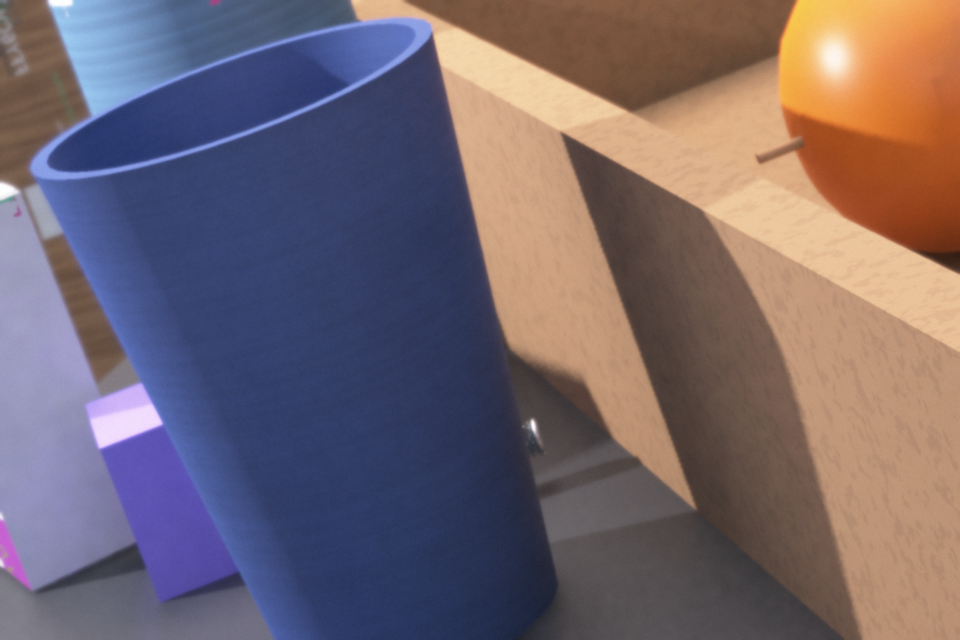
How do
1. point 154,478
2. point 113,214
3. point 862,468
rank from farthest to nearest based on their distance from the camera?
point 154,478, point 113,214, point 862,468

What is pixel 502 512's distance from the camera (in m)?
0.52

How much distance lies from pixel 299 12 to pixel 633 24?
0.614 ft

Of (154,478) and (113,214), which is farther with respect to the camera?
(154,478)

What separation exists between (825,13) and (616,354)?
3.63 inches

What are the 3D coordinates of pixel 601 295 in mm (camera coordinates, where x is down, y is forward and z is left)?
(-5, 556, -23)

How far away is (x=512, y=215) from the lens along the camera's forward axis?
0.61 m

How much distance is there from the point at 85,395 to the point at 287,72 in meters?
0.11

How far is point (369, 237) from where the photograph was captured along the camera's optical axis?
0.49 metres

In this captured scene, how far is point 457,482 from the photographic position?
507mm

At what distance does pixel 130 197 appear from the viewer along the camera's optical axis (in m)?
0.48

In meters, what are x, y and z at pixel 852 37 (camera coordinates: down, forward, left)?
(-0.057, 0.597, -0.075)

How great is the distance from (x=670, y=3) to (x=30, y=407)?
283 mm

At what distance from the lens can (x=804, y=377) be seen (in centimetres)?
43.7

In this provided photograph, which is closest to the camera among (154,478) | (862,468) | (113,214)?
(862,468)

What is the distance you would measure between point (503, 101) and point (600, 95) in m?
0.26

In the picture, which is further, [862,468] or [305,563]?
[305,563]

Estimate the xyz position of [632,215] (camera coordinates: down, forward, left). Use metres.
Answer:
(-0.018, 0.505, -0.026)

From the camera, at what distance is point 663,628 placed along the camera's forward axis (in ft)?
1.65

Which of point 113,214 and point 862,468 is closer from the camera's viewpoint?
point 862,468

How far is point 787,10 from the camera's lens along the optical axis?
2.771ft

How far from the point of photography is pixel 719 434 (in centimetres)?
50.6
